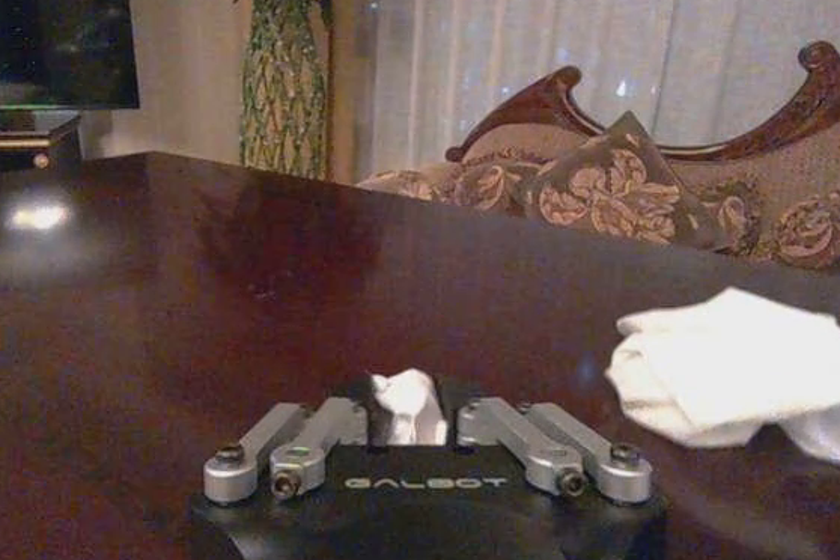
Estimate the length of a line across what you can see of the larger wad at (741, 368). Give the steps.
True size: about 5.8 cm
Endpoints: (732, 446), (750, 294)
Apparent size = sqrt((750 - 732)^2 + (446 - 294)^2) = 153 px
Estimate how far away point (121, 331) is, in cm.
28.2
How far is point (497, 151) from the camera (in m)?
1.58
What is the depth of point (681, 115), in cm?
206.1
